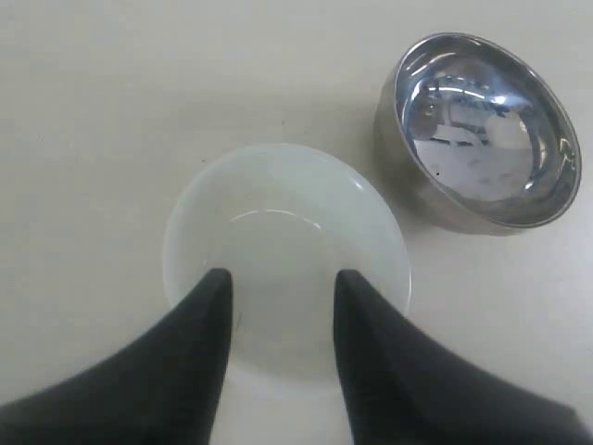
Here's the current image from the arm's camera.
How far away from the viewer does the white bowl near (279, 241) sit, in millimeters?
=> 280
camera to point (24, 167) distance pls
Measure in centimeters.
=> 26.0
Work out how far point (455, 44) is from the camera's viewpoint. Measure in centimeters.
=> 31.6
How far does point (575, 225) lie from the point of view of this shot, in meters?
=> 0.364
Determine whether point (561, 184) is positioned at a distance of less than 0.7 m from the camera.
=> yes
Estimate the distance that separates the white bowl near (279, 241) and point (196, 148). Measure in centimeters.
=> 8.1
